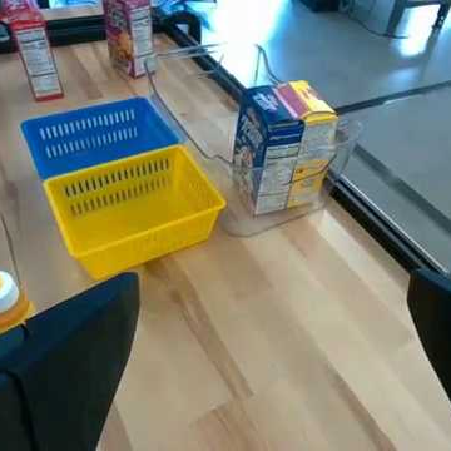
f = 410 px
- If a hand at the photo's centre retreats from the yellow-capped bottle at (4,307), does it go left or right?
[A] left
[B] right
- [B]
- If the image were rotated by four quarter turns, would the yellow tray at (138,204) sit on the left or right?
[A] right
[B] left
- [B]
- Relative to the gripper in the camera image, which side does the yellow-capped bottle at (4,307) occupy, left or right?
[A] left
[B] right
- [A]
